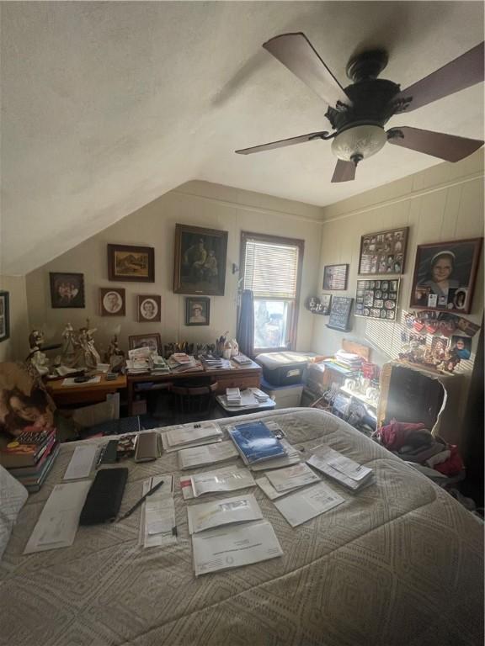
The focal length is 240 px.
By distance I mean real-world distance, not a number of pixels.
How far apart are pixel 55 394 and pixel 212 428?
125cm

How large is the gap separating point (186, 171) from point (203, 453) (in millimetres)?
2149

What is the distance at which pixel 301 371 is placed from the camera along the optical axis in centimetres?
300

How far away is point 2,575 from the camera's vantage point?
2.20ft

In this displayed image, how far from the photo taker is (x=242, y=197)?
9.42 feet

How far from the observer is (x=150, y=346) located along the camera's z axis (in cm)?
259

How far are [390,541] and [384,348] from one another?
2.05m

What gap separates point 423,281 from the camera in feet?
7.13

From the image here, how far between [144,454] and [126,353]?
5.28 feet

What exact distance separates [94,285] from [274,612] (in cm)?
261

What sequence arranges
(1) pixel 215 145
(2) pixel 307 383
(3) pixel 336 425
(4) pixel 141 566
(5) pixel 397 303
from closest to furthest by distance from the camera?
(4) pixel 141 566 → (3) pixel 336 425 → (1) pixel 215 145 → (5) pixel 397 303 → (2) pixel 307 383

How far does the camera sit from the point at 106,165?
1021 mm

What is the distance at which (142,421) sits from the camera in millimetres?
2146

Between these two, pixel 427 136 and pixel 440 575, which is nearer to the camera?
pixel 440 575

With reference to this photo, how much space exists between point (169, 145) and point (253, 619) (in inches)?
70.7

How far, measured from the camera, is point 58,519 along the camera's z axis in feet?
2.75

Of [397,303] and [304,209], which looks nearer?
[397,303]

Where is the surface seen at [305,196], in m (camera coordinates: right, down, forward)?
(0.77, -1.55, 2.98)

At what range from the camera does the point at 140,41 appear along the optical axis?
1.85 ft

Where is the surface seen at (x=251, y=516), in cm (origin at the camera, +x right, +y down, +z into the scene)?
(3, 70, 88)

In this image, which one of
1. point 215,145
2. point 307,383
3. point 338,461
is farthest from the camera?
point 307,383

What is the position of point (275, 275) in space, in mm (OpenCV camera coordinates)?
(436, -624, 3207)

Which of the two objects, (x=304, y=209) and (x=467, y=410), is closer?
(x=467, y=410)
